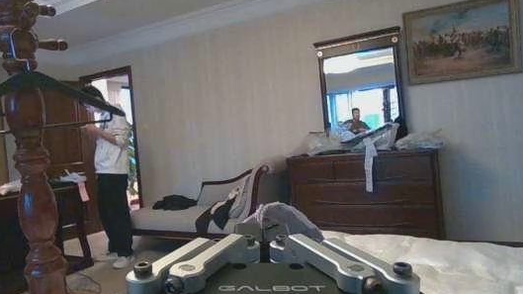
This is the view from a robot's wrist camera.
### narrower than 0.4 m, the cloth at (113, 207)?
Yes

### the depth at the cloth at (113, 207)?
3.68 m

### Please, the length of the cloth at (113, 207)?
0.79 m

